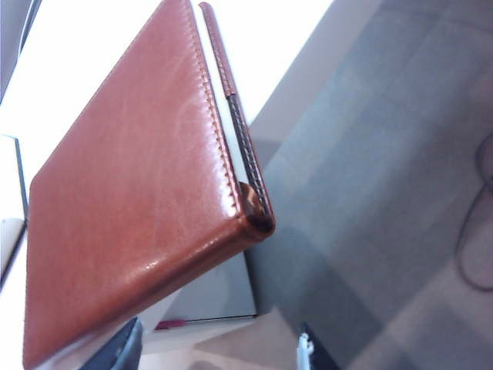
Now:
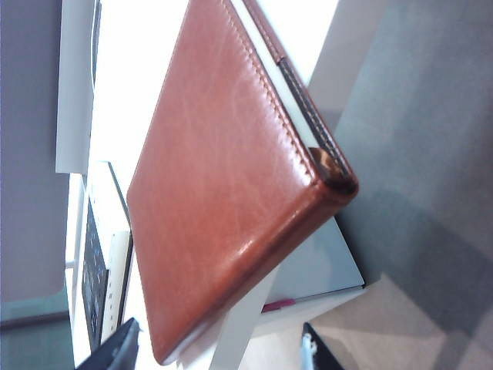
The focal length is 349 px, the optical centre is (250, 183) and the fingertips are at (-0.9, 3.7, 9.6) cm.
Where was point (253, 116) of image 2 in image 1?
[195, 139]
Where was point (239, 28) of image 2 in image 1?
[200, 55]
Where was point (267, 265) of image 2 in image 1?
[175, 284]
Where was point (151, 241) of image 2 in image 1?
[49, 237]
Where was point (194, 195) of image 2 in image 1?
[112, 200]
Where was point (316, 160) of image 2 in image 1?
[244, 196]
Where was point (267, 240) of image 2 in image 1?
[181, 260]
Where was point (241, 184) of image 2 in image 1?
[167, 201]
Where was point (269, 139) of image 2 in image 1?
[205, 166]
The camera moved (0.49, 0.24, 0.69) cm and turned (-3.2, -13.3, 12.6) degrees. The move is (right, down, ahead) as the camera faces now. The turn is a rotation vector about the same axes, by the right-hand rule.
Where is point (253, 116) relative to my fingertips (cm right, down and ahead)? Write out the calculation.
In image 1: (195, 139)
Lens distortion: small
Corrected for the turn = (195, 139) rotated by (3.2, 13.3, -12.6) degrees = (265, 124)
Disparity in x = 265 - 253 = 12 px
Pixels from centre = 265 - 250 = 15 px
Depth = (focal length * move right - pixels from centre * move ahead) / disparity = (349 * 0.49 - 15 * 0.69) / 12 = (171.01 - 10.35) / 12 = 160.66 / 12 = 13.4 cm
Right of the camera = (x - centre x) * depth / focal length = (253 - 250) * 13.4 / 349 = 0.1 cm
Down from the camera = (y - centre y) * depth / focal length = (116 - 183) * 13.4 / 349 = -2.6 cm
From the fingertips = (right, down, depth) - fingertips = (0.1, -2.6, 13.4) - (-0.9, 3.7, 9.6) = (1.0, -6.3, 3.8) cm
Would closing now pinch that exact spot? no
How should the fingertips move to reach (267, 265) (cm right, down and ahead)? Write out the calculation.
In image 1: (175, 284)
Lens distortion: small
Corrected for the turn = (175, 284) rotated by (3.2, 13.3, -12.6) degrees = (278, 267)
Disparity in x = 278 - 267 = 11 px
Pixels from centre = 278 - 250 = 28 px
Depth = (focal length * move right - pixels from centre * move ahead) / disparity = (349 * 0.49 - 28 * 0.69) / 11 = (171.01 - 19.32) / 11 = 151.69 / 11 = 13.8 cm
Right of the camera = (x - centre x) * depth / focal length = (267 - 250) * 13.8 / 349 = 0.7 cm
Down from the camera = (y - centre y) * depth / focal length = (265 - 183) * 13.8 / 349 = 3.2 cm
From the fingertips = (right, down, depth) - fingertips = (0.7, 3.2, 13.8) - (-0.9, 3.7, 9.6) = (1.6, -0.5, 4.2) cm
Would closing now pinch that exact spot? no
